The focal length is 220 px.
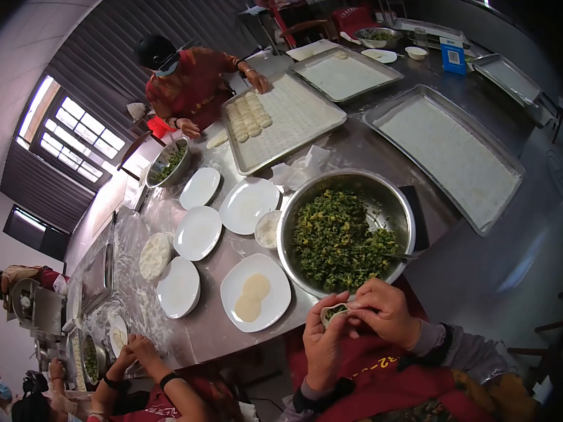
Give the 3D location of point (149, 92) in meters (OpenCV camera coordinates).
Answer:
(-0.631, -0.613, 0.813)

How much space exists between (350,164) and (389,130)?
181mm

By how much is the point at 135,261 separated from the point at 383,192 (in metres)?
0.931

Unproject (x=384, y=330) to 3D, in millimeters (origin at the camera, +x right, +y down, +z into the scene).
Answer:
(146, 160, 241)

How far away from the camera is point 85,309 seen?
0.759m

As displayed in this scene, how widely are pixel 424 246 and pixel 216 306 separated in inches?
21.74

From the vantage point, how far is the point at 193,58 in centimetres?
79.3

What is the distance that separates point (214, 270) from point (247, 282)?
13.4cm

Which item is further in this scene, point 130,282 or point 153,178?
point 153,178

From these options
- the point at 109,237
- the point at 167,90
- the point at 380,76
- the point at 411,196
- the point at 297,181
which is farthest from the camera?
the point at 109,237

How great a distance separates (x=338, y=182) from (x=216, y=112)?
76.3 cm

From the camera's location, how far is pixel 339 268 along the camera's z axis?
0.423 metres

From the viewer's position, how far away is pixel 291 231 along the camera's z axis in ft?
1.623

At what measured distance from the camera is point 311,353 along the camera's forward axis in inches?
10.43

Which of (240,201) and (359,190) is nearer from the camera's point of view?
(359,190)

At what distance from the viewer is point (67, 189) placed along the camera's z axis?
224.3 cm

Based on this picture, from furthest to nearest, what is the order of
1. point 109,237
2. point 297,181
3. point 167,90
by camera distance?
1. point 109,237
2. point 167,90
3. point 297,181

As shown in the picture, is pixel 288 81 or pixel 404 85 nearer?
pixel 404 85

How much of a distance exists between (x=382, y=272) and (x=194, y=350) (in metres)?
0.533

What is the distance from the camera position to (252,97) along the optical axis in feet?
2.929

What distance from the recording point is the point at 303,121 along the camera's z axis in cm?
71.4

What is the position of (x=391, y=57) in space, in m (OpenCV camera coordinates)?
(0.515, -0.710, 0.714)

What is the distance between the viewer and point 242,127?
31.90 inches
